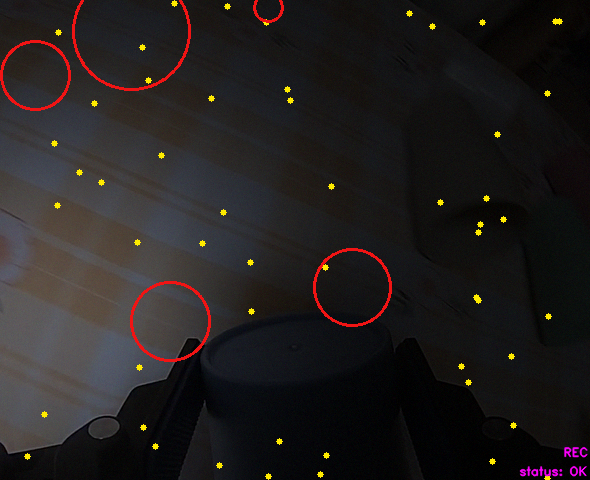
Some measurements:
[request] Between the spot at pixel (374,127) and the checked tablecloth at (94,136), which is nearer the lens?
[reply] The checked tablecloth at (94,136)
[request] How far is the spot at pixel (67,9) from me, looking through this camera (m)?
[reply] 0.227 m
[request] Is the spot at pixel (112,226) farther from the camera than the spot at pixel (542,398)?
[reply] Nope
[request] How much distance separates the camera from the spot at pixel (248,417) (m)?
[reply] 0.092 m
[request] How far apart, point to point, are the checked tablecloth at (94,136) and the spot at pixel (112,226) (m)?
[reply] 0.052 m
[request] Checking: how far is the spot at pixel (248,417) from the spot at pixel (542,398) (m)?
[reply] 0.268 m
